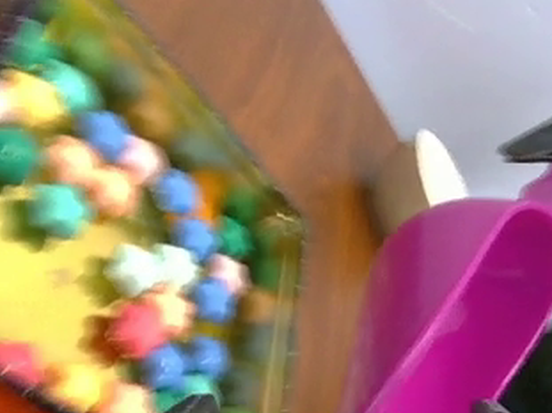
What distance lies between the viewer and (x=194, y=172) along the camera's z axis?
369mm

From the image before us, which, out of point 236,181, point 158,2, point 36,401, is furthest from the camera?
point 158,2

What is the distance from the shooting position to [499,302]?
196 millimetres

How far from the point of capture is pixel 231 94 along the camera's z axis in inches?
18.46

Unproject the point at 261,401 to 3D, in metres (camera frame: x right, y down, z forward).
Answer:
(-0.007, 0.088, 0.310)

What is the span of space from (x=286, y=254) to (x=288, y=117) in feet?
0.600

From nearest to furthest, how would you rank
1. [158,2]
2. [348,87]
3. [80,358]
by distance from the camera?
[80,358] → [158,2] → [348,87]

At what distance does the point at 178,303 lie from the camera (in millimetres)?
320

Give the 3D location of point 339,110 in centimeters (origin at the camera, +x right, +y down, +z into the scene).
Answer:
(5.7, -8.3, 62.1)

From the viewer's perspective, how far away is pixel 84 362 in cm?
28.5

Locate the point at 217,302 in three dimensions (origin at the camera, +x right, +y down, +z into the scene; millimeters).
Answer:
(-28, 47, 345)

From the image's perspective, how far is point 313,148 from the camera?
0.547m

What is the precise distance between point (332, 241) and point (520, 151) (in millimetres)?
292

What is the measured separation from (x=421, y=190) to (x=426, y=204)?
0.012 meters

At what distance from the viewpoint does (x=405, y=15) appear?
28.63 inches

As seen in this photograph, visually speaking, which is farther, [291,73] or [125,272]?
[291,73]

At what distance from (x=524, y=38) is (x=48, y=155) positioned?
0.559 m

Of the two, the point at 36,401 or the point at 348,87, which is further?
the point at 348,87

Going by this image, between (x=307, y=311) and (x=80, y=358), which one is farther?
(x=307, y=311)

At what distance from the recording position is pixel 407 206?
1.860 ft

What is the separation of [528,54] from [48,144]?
0.565 m

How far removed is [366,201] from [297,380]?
230 mm

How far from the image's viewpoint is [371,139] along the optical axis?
0.666 meters
